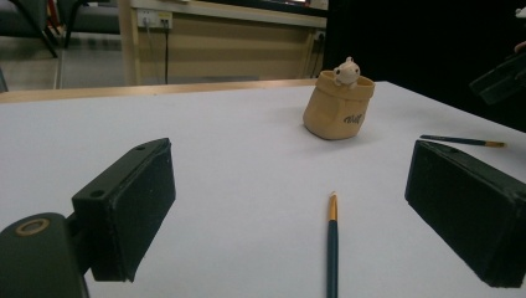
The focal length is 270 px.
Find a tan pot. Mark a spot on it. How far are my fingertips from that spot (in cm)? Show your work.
Where the fingertips would meet: pixel (286, 153), depth ~ 11.2 cm
Tan pot: pixel (336, 107), depth ~ 34.0 cm
Ahead = object depth - fingertip depth = 34.0 - 11.2 = 22.8 cm
Right of the fingertips ~ 8.3 cm
Down from the fingertips ~ -5.5 cm
Straight-line distance = sqrt(ahead**2 + right**2 + down**2) = sqrt(22.8**2 + 8.3**2 + (-5.5)**2) = 24.9 cm
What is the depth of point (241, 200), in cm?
23.5
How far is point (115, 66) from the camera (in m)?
2.731
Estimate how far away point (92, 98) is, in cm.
36.7
